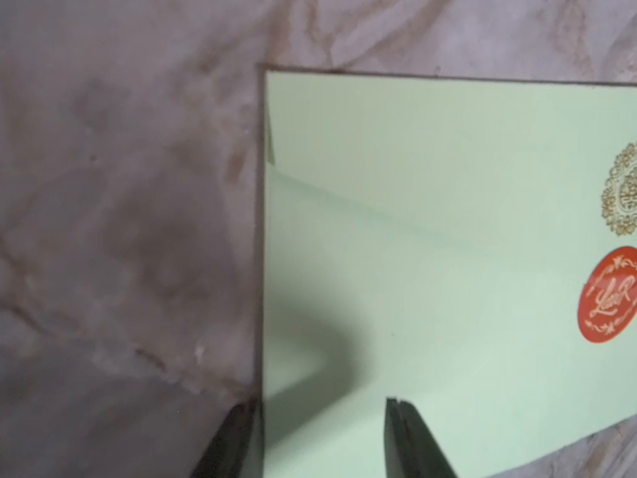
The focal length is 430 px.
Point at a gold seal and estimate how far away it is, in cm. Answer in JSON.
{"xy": [636, 175], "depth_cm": 12.6}
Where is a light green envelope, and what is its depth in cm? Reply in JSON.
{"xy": [441, 236], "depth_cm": 10.3}
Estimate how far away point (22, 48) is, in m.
0.064
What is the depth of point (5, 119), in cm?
6.5
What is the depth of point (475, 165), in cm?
10.2
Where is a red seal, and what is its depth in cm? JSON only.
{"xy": [615, 289], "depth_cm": 13.6}
